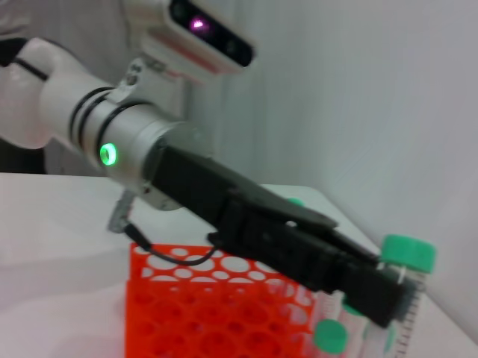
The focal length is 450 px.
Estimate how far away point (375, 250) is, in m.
0.61
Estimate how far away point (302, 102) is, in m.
0.81
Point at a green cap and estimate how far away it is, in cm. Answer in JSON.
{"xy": [331, 335], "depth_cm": 27.9}
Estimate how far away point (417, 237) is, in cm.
55.8
